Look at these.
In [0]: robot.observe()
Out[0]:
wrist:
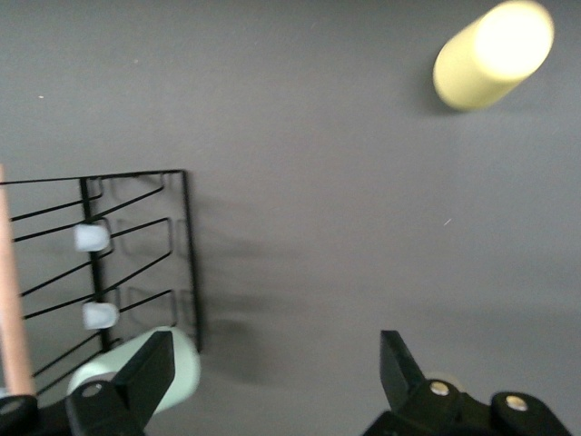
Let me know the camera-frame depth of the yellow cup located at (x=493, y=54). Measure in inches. 10.5
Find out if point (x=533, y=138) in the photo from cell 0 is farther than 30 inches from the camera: no
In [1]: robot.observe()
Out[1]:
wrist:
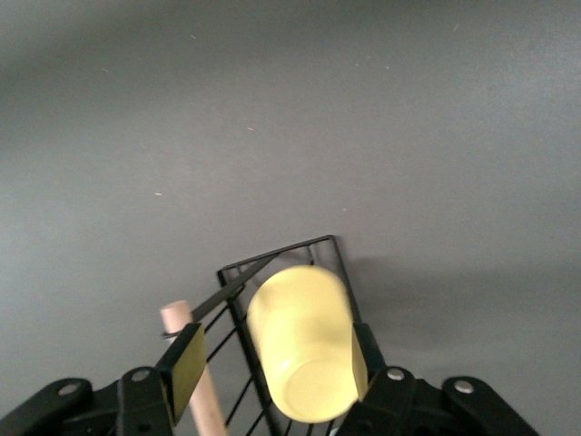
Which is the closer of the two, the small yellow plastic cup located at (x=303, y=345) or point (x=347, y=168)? small yellow plastic cup located at (x=303, y=345)
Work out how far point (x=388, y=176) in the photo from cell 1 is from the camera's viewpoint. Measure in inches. 12.8
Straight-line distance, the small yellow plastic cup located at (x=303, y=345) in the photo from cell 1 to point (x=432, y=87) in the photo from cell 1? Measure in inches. 9.6
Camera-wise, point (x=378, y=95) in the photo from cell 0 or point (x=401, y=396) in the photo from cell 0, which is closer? point (x=401, y=396) in the photo from cell 0
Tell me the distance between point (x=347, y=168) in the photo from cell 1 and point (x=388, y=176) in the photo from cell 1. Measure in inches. 1.5
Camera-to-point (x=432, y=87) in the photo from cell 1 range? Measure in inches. 12.0
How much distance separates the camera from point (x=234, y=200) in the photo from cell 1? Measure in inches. 14.4
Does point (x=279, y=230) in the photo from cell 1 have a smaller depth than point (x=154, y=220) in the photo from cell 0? yes
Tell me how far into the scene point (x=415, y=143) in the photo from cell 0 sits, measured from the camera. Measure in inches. 14.5
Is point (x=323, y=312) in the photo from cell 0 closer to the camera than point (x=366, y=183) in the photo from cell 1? no
